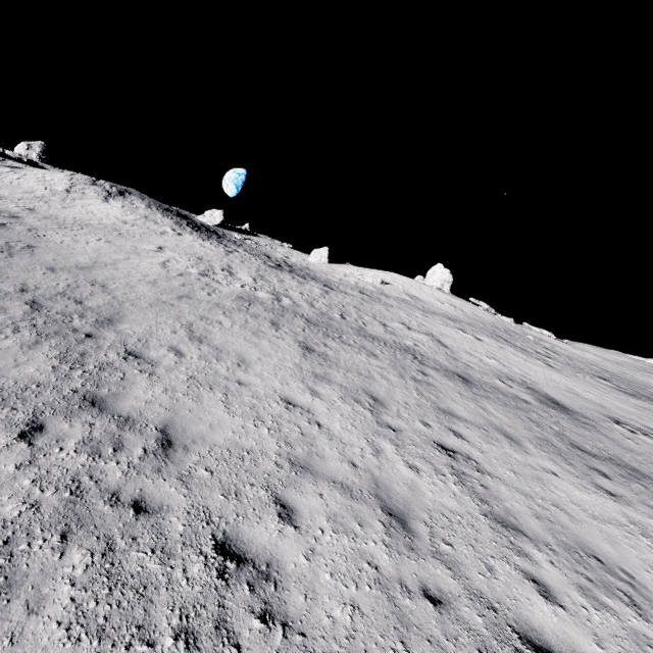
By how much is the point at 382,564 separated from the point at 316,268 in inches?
1402

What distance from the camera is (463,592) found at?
4.62 metres

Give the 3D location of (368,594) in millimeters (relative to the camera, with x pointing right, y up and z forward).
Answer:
(545, -3448, 4203)

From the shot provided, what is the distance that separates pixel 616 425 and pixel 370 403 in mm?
11131

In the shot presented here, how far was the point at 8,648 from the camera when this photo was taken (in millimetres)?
2809

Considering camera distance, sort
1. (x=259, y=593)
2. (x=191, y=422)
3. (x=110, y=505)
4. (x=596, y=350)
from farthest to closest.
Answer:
(x=596, y=350), (x=191, y=422), (x=110, y=505), (x=259, y=593)

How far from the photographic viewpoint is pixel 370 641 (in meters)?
3.70

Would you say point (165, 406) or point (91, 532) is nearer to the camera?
point (91, 532)

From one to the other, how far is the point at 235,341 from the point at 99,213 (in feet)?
77.2

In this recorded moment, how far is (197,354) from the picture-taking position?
9273 millimetres

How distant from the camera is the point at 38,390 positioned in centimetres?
601

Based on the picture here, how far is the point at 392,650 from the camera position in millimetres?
3672

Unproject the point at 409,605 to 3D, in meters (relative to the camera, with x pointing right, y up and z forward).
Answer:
(1.07, -3.61, 4.22)

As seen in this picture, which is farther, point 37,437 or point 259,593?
point 37,437

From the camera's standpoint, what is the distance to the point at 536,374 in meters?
17.7

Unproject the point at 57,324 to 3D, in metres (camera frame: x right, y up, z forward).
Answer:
(-6.96, 0.04, 8.45)

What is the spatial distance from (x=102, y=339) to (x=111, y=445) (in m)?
4.28

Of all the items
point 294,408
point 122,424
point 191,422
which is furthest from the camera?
point 294,408

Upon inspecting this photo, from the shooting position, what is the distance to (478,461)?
802 cm

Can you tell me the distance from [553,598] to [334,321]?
13.0m

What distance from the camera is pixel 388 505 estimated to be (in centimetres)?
584

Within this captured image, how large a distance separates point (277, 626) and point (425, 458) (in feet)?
16.1
